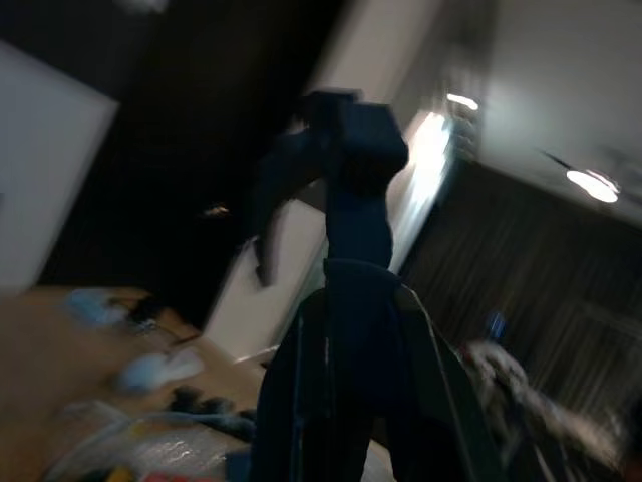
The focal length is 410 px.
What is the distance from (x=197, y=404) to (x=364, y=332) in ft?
1.718

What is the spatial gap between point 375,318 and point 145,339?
27.73 inches

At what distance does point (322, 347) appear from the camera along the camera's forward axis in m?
0.075

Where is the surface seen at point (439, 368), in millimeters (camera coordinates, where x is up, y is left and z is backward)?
(-23, -20, -72)

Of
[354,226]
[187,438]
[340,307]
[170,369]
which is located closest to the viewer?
[340,307]

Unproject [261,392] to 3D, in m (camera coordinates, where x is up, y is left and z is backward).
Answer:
(-0.029, 0.011, -0.075)

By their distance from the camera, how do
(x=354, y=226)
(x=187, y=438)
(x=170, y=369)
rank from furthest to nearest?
(x=170, y=369)
(x=187, y=438)
(x=354, y=226)

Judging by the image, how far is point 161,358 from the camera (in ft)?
2.078

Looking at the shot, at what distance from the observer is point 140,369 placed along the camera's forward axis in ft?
1.801

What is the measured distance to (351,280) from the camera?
0.292ft

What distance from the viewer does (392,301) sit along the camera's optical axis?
0.086 metres

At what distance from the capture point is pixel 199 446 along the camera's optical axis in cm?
40.9

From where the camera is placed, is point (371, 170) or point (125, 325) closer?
point (371, 170)

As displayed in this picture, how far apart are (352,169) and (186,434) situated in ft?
1.354

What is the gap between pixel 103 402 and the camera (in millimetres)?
488

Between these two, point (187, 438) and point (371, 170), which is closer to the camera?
point (371, 170)

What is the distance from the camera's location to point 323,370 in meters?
0.070

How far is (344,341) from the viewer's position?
81 mm

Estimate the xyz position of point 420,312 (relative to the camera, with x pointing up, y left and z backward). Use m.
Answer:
(-0.016, -0.020, -0.084)

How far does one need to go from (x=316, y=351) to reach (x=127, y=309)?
0.814m

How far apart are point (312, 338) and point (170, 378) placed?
1.964 ft

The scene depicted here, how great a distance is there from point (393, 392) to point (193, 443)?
1.334 ft
